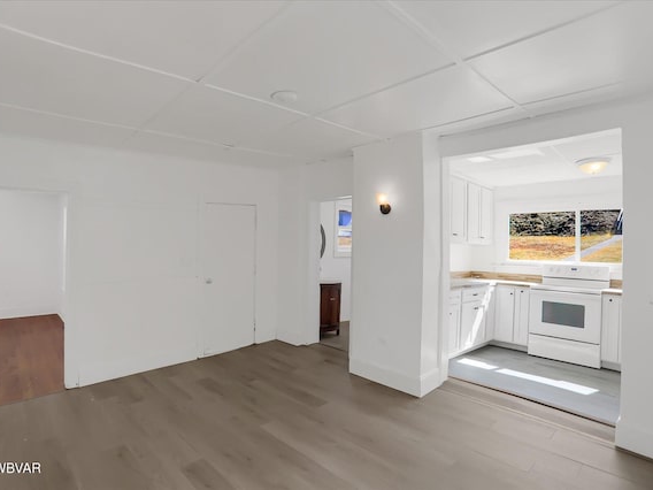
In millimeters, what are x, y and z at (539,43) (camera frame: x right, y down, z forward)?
(1084, -1028, 1889)

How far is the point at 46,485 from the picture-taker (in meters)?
2.20

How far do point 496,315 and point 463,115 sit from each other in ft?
11.7

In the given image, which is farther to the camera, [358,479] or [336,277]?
[336,277]

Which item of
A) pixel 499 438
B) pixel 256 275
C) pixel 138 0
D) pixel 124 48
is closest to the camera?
pixel 138 0

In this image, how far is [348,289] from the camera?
686 cm

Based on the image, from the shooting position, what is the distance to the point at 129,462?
8.03ft

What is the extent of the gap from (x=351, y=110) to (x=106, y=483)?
3056 millimetres

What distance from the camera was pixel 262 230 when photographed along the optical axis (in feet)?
17.7

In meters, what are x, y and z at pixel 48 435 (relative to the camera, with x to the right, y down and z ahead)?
(-2.17, 1.48, 2.76)

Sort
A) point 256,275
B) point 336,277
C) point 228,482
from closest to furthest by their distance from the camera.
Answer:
point 228,482 → point 256,275 → point 336,277

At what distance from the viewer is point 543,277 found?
5382 mm

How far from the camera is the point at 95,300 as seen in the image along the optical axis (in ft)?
12.6

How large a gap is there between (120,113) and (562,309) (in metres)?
5.45

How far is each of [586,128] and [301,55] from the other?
7.56 ft

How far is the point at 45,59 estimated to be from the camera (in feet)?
6.49

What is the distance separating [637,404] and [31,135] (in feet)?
18.1

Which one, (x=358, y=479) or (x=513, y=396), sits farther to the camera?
(x=513, y=396)

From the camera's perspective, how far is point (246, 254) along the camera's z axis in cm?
518

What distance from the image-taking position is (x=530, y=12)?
164cm

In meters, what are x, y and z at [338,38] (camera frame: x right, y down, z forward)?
(0.06, -1.03, 1.82)

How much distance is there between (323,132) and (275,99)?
903 millimetres
